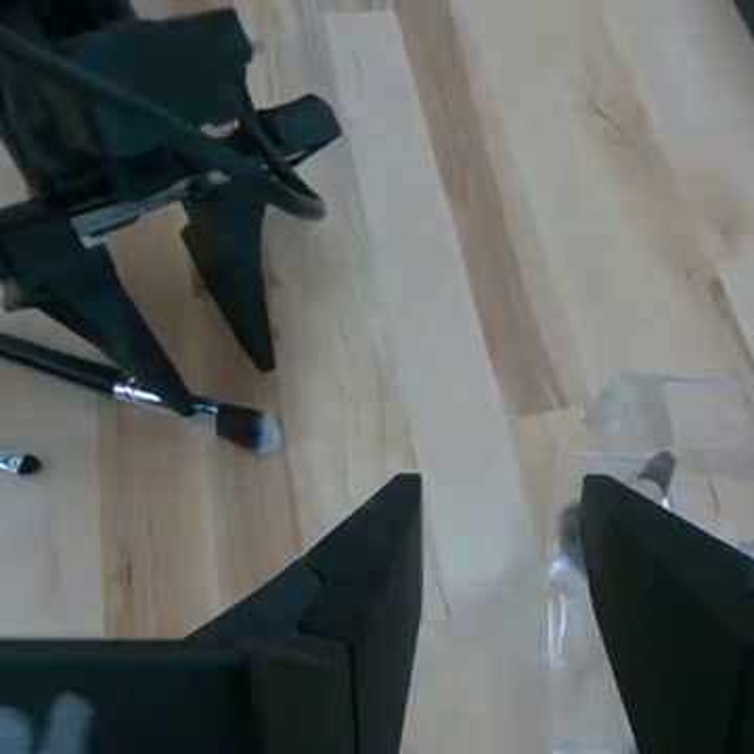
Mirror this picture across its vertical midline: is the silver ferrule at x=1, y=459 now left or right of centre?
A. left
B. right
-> B. right
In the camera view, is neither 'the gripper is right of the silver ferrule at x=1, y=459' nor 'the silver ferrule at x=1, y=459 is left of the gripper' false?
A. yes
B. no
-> A. yes
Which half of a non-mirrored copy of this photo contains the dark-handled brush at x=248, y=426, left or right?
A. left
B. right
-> A. left
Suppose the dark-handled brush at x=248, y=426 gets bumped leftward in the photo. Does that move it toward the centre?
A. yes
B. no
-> B. no
